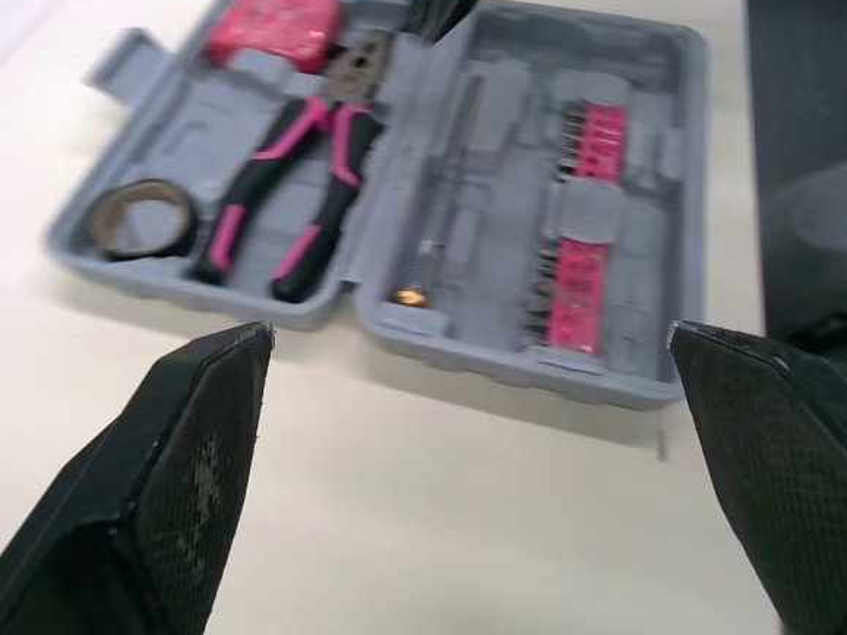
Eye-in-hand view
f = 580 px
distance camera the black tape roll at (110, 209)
232 millimeters

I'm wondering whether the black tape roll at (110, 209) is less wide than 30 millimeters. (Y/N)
N

